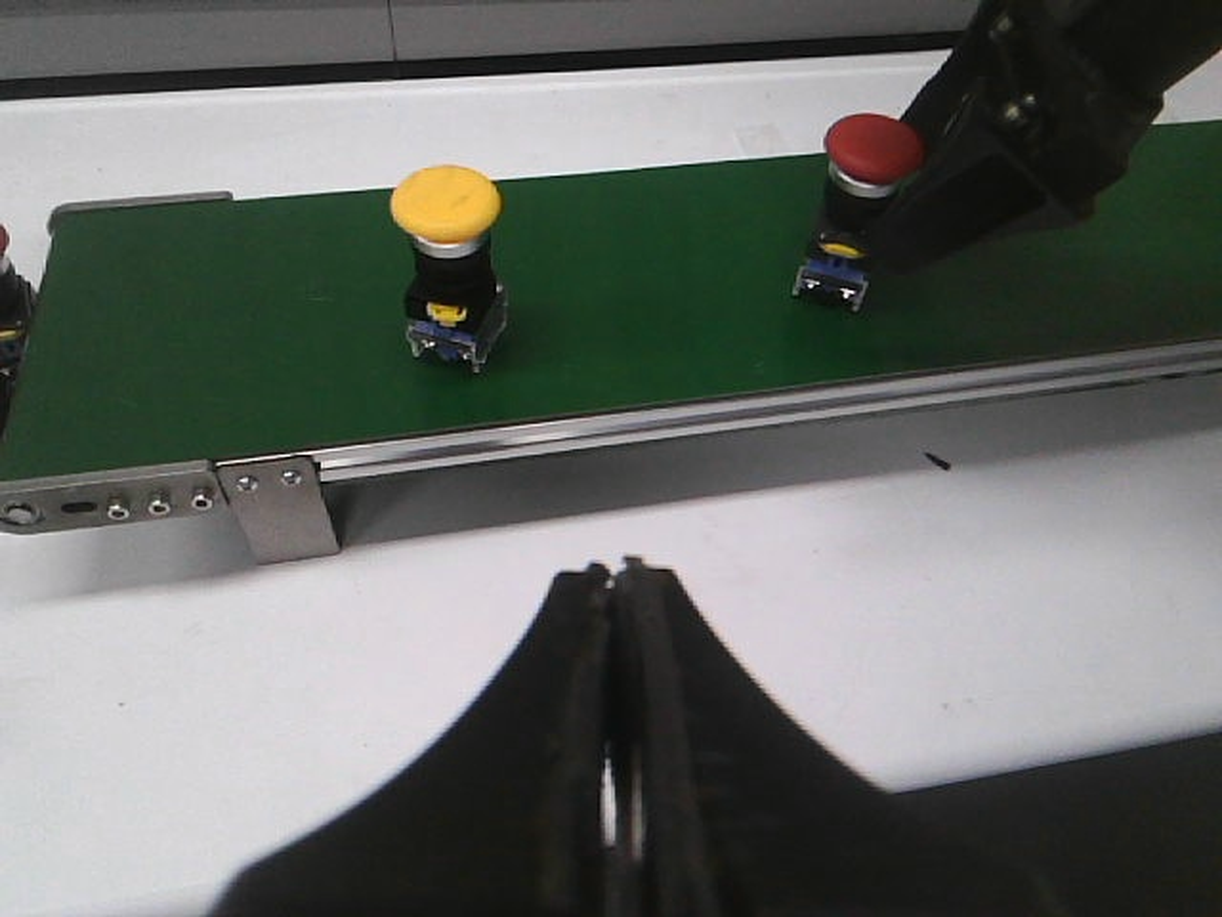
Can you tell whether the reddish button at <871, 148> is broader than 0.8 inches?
yes

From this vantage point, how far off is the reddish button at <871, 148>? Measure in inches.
14 inches

